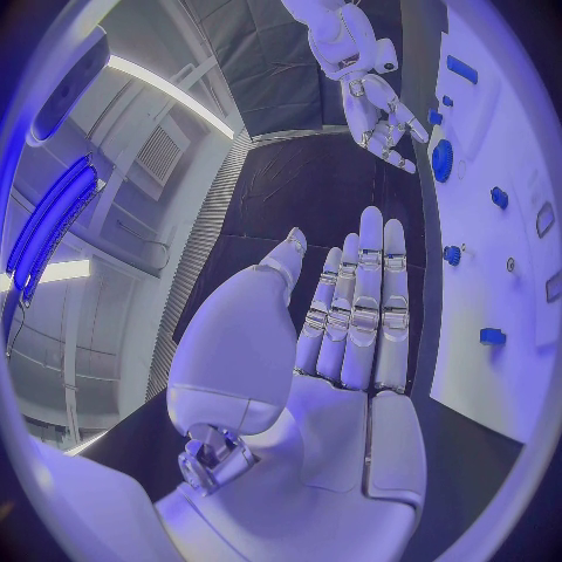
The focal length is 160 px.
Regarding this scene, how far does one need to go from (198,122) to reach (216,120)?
68.3 centimetres

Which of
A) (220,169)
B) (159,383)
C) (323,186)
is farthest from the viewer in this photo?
(220,169)

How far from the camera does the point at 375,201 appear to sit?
2.258ft

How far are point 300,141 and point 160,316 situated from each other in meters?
1.704

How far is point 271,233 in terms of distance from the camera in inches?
35.48

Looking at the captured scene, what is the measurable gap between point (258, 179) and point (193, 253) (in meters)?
0.729

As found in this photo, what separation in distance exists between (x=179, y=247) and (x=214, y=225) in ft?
1.573

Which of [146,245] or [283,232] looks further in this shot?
[146,245]

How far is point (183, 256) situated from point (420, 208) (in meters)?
1.757

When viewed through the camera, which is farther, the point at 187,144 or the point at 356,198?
the point at 187,144

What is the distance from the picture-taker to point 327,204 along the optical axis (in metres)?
0.796

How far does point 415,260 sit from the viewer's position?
0.566 m

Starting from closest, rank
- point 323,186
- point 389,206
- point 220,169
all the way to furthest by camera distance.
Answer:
point 389,206
point 323,186
point 220,169

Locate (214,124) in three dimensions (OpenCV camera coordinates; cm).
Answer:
(-71.0, -130.7, 123.5)

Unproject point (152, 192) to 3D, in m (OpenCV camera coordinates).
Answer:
(-1.502, -0.831, 1.340)

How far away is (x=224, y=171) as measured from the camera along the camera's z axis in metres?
1.339

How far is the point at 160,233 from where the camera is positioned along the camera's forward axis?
148.3 centimetres

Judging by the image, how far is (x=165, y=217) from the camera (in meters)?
1.519

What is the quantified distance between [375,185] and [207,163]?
173.1cm

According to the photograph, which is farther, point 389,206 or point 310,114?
point 310,114

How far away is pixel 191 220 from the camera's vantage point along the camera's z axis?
135.1cm

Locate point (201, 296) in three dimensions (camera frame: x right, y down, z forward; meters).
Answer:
(-0.566, 0.076, 1.010)

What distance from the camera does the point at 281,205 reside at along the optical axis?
917 mm
